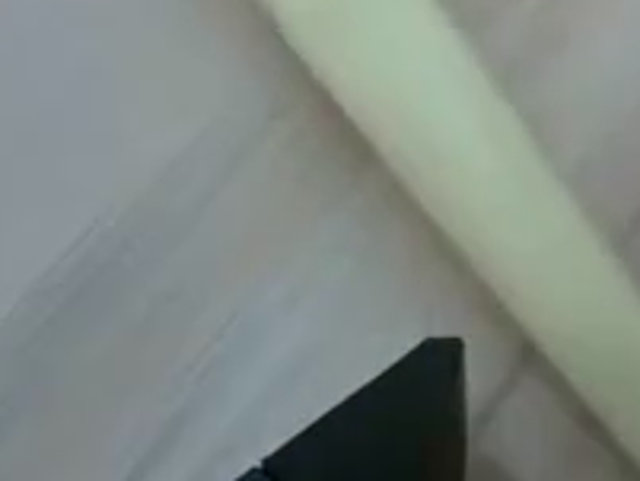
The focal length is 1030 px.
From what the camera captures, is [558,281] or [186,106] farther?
[186,106]

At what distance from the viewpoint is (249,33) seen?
15.2 centimetres

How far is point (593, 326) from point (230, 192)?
5.2 centimetres

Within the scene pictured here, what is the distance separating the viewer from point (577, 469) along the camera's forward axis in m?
0.123

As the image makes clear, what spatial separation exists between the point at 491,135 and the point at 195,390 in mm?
49

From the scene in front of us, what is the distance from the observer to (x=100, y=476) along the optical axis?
133 millimetres

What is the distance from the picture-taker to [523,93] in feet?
0.471

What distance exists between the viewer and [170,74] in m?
0.152

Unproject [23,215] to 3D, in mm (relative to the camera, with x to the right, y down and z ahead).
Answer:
(-38, -3, 147)

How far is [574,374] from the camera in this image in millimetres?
123

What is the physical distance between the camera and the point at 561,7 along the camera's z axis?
0.148 m

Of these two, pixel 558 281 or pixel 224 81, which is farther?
pixel 224 81

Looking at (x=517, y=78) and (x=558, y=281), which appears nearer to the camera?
(x=558, y=281)

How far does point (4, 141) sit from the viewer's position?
0.151 meters

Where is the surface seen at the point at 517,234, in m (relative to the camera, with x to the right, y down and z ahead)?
(0.025, -0.001, 0.126)

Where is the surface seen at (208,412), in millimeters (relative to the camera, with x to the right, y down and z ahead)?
(-13, 21, 134)

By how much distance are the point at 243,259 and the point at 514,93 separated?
0.143 ft

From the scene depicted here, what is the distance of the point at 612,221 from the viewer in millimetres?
135

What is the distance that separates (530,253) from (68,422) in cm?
6.0

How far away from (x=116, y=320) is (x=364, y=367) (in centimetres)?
3.2
